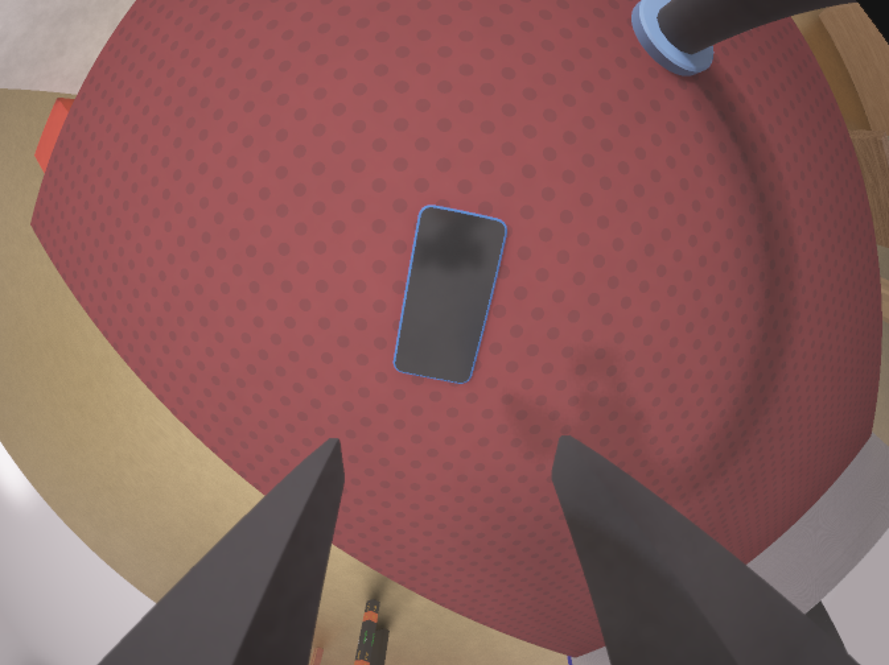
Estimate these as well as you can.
Along the direction of approach, how far does the spot at pixel [366, 407] lie ahead of the tips?
23 centimeters in the pointing direction.
How far is the phone beyond where the jaws currently end, along the gripper axis?
The phone: 21 centimeters.
Relative to my fingertips, how far to the side is the spot at pixel [465, 542]?
I'd say 6 centimeters to the right.
Tell me the sideways distance I'd have to cover to line up with the spot at pixel [217, 85].
21 centimeters to the left or so.
Along the approach axis only, how far from the fingertips to the spot at pixel [465, 542]?
It's 23 centimeters.
lateral offset of the spot at pixel [366, 407] from the gripper fingers?
Roughly 6 centimeters to the left.
How far forward must the end effector still travel before its fingertips come level with the spot at pixel [217, 85]?
About 22 centimeters along the axis.
